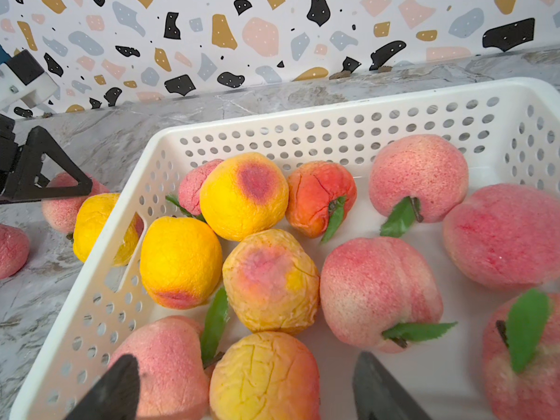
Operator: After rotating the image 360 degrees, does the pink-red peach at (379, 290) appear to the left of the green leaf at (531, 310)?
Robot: Yes
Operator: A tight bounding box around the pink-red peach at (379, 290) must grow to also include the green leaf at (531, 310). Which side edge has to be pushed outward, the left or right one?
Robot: Right
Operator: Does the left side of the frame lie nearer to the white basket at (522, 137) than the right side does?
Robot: No
